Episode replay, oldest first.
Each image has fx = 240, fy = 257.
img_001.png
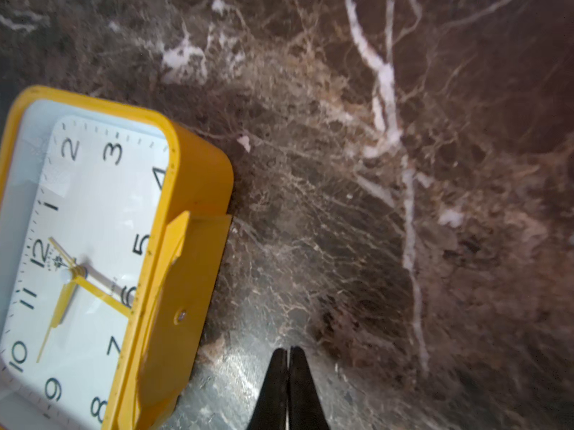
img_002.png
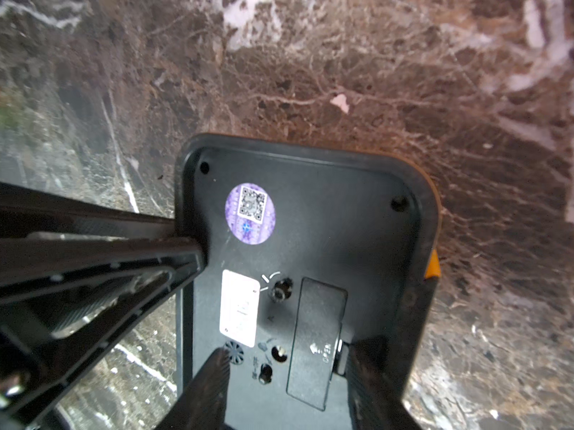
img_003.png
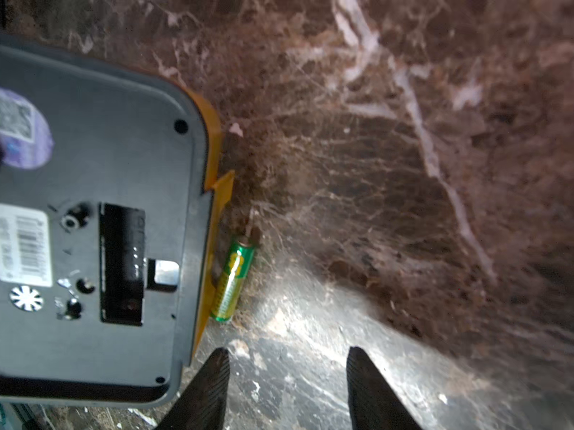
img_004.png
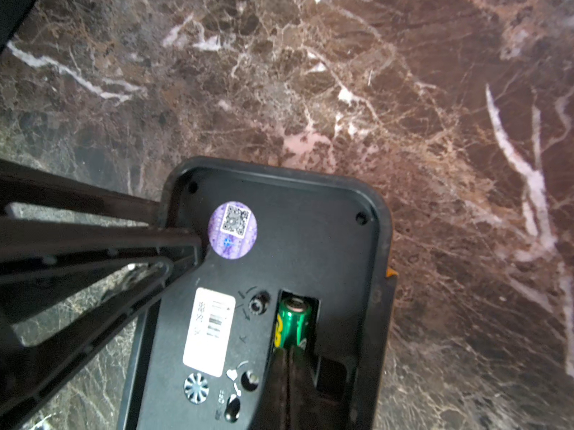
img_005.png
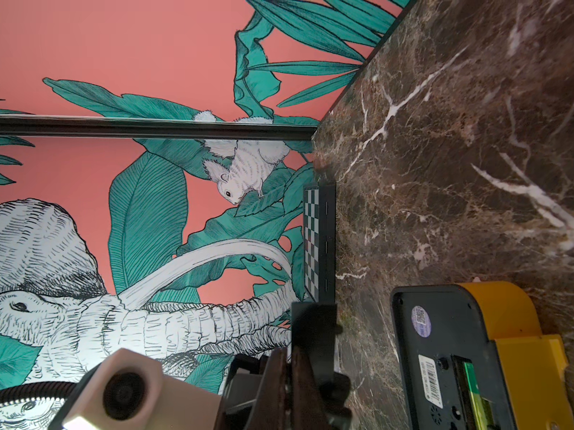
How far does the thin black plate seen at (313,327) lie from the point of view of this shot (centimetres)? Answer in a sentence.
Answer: From where the picture was taken, the thin black plate seen at (313,327) is about 9.0 centimeters away.
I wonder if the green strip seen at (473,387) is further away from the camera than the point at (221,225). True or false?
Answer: False.
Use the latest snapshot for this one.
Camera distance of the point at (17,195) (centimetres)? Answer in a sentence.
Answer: The distance from the camera to the point at (17,195) is 57.8 centimeters.
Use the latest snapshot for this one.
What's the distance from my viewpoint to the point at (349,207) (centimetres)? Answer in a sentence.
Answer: Looking through the camera, the point at (349,207) is about 42.4 centimeters away.
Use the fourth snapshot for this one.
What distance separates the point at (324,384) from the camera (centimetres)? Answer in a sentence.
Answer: The z-distance from the camera to the point at (324,384) is 9.1 centimeters.
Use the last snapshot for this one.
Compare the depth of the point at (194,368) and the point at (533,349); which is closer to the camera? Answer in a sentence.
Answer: For the point at (194,368) versus the point at (533,349), closer to the camera is the point at (533,349).
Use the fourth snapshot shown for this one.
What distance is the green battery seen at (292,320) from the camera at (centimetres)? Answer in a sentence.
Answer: The depth at the green battery seen at (292,320) is 9.2 centimeters.
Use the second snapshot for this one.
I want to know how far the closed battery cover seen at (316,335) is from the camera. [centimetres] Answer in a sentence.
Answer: The photo places the closed battery cover seen at (316,335) at a depth of 9.6 centimeters.
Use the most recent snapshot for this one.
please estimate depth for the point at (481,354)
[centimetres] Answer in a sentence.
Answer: The camera is separated from the point at (481,354) by 15.1 centimeters.
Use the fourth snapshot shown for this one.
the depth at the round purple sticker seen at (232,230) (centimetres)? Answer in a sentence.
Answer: The camera is separated from the round purple sticker seen at (232,230) by 10.4 centimeters.
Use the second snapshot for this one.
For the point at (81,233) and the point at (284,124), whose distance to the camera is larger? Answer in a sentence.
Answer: Between the point at (81,233) and the point at (284,124), the one lying at greater depth is the point at (284,124).
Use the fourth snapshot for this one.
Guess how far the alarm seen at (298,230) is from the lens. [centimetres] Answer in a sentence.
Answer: Along the camera's viewing axis, the alarm seen at (298,230) is 9.8 centimeters out.
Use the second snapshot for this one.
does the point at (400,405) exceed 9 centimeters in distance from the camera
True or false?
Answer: False.
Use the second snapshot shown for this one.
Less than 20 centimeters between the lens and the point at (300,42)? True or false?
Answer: True.
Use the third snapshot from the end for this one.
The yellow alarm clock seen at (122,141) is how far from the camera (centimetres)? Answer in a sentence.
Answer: The distance between the lens and the yellow alarm clock seen at (122,141) is 8.2 centimeters.
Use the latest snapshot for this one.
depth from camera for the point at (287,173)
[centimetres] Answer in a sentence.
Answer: From the lens, the point at (287,173) is about 68.7 centimeters away.
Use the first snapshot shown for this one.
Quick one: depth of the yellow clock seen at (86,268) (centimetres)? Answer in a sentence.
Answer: The yellow clock seen at (86,268) sits 11.1 centimeters from the camera.
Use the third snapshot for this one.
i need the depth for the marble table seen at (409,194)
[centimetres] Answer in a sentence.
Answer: The depth of the marble table seen at (409,194) is 9.7 centimeters.
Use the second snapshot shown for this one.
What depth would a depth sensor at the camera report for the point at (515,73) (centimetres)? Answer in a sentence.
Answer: The range from the camera to the point at (515,73) is 8.7 centimeters.
